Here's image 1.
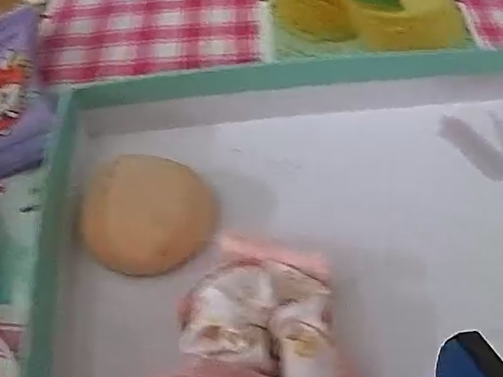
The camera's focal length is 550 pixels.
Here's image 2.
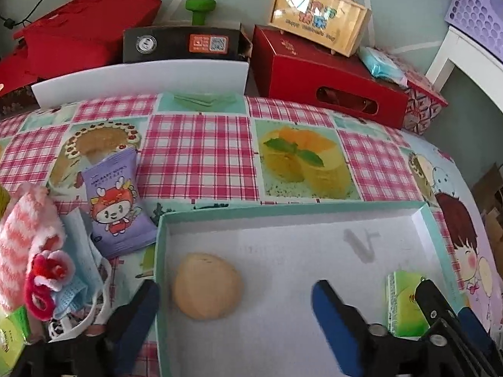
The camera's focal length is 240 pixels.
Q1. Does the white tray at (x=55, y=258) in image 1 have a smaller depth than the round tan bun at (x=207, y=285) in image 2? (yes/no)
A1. No.

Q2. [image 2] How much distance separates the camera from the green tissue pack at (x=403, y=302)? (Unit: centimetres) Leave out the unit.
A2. 15.5

